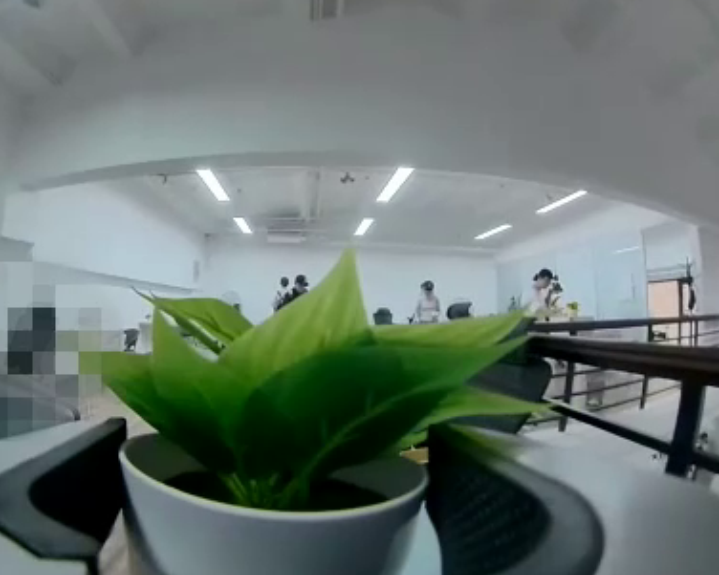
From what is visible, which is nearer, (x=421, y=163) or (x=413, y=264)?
(x=421, y=163)

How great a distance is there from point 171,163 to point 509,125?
2653mm

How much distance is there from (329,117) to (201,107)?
940mm

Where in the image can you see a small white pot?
[274, 570]

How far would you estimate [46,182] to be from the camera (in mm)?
1441

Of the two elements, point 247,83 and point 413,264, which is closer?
point 247,83

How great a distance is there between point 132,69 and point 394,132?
2.17 metres

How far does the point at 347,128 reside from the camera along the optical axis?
6.239ft

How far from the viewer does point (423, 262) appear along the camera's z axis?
22.781ft

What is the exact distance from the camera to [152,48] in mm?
1527

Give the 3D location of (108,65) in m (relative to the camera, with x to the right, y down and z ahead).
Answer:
(-1.963, -1.951, 1.449)

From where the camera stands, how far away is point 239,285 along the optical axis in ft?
19.47

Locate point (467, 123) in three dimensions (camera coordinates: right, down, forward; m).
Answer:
(0.881, -1.235, 2.095)

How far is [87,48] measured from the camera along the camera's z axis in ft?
4.29

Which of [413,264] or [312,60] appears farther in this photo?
[413,264]

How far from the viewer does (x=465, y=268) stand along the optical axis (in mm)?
7189

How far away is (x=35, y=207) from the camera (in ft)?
5.22

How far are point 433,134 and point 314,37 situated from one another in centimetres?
116.6
